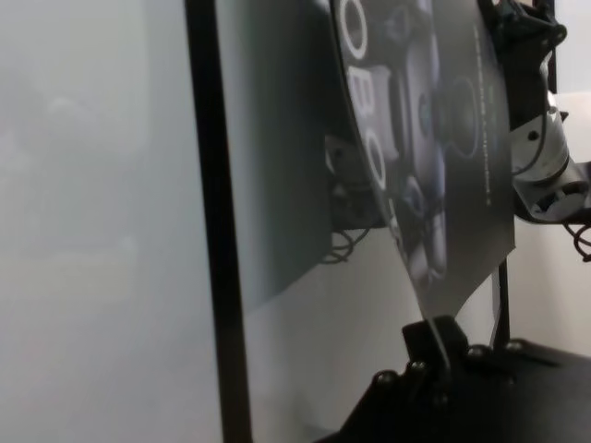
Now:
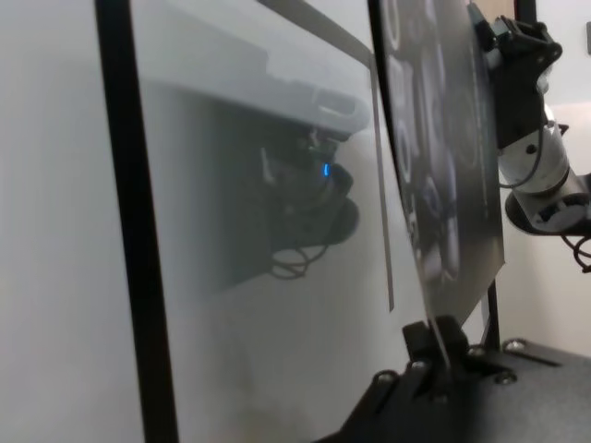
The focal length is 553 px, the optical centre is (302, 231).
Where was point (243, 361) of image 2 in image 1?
[297, 345]
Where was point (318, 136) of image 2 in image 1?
hidden
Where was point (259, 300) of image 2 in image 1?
[310, 282]
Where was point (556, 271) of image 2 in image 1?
[567, 265]
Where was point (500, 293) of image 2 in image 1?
[509, 286]
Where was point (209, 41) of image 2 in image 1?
out of view
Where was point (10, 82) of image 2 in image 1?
out of view
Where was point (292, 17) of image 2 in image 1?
out of view
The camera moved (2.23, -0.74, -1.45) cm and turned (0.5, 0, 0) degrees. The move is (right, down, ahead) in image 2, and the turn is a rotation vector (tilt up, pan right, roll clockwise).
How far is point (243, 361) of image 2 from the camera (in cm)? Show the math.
Same point in image 1: (297, 345)
Lens distortion: small
Corrected for the turn = (297, 345) rotated by (-0.5, 0, 0) degrees = (297, 350)
Parallax in x = 297 − 243 = 54 px
Pixels from centre = 297 − 302 = -5 px
Depth = (focal length × move right − pixels from centre × move ahead) / parallax = (553 × 2.23 − (-5) × (-1.45)) / 54 = (1233.19 − 7.25) / 54 = 1225.94 / 54 = 22.7 cm
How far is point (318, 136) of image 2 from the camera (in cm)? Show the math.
Same point in image 1: hidden, so can't triangulate
Depth by eye ≈ 32.0 cm
